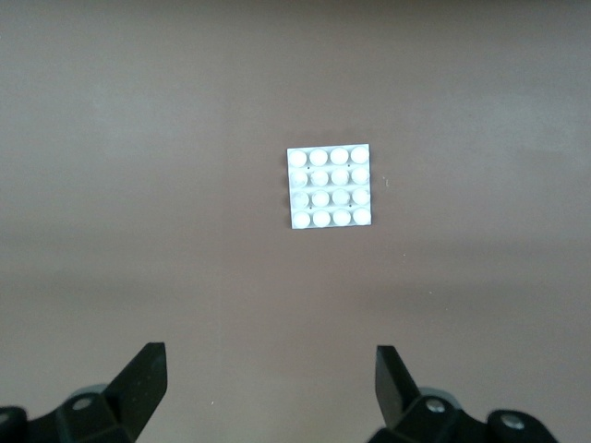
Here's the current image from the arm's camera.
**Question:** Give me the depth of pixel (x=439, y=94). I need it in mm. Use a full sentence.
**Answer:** In camera coordinates, pixel (x=439, y=94) has a depth of 551 millimetres.

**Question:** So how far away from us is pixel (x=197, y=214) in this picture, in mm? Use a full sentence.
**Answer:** The z-distance from the camera to pixel (x=197, y=214) is 581 millimetres.

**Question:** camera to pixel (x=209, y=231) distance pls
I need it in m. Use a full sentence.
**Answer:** Along the camera's viewing axis, pixel (x=209, y=231) is 0.585 metres out.

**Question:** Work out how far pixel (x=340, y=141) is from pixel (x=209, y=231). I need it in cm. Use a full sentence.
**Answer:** Pixel (x=340, y=141) and pixel (x=209, y=231) sit about 25.6 centimetres from each other.

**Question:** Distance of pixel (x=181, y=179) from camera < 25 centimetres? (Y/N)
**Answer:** N

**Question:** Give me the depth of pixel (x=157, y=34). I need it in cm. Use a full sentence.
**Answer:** Seen from the camera, pixel (x=157, y=34) lies at a depth of 54.2 centimetres.

